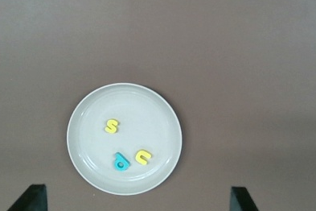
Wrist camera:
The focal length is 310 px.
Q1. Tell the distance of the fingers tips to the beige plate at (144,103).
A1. Close to 378 millimeters.

